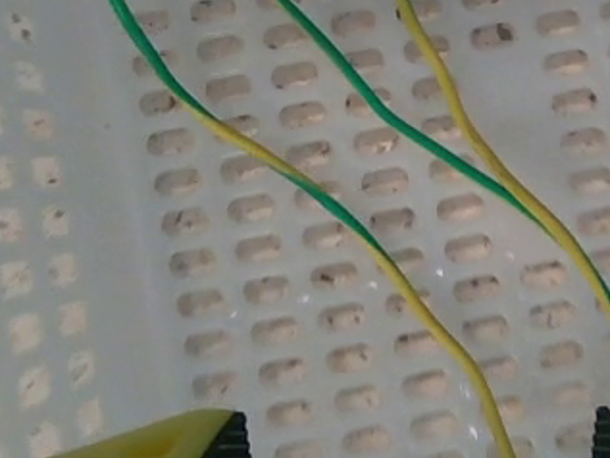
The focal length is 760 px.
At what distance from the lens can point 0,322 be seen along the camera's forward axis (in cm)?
14.5

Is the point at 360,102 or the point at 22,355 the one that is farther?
the point at 360,102

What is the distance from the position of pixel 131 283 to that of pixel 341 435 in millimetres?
59

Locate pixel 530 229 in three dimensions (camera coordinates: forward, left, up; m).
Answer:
(0.171, -0.052, 0.000)

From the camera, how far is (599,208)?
6.66 inches

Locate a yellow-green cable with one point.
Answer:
(426,139)

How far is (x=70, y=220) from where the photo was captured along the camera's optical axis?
0.543 feet

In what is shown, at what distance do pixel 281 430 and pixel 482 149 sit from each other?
7.9cm

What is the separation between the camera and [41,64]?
165 mm

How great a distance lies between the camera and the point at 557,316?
0.173 metres

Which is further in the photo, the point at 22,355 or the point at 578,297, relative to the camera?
the point at 578,297

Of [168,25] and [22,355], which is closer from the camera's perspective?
[22,355]

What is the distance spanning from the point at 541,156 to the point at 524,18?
0.108 feet

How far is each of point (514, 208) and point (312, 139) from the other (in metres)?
0.050

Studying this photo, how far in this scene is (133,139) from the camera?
0.179 metres

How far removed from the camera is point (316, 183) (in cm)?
17.5

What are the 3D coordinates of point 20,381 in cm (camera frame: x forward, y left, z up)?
(14.7, 5.1, -2.7)

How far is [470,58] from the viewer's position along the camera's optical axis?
0.560ft
